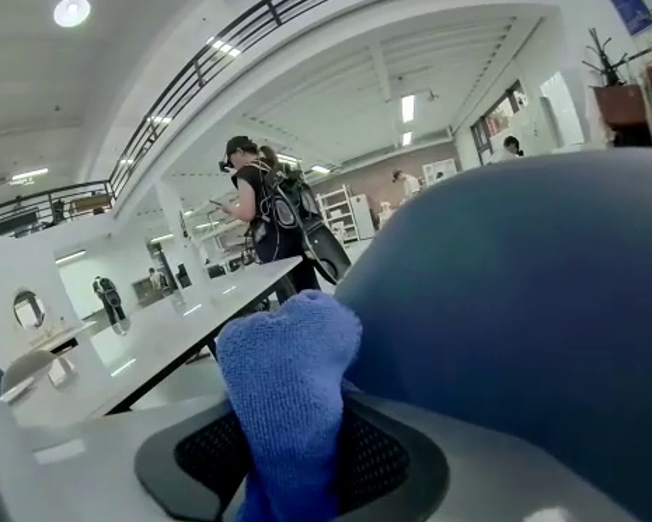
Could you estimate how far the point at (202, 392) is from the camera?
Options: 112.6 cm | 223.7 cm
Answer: 112.6 cm
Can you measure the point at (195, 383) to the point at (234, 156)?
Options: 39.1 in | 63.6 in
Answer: 63.6 in
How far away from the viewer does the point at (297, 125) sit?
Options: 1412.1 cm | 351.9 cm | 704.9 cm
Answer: 351.9 cm
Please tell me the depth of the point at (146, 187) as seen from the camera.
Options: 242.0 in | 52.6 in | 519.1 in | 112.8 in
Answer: 112.8 in
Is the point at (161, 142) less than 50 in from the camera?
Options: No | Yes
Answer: No
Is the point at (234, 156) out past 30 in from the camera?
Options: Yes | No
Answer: Yes
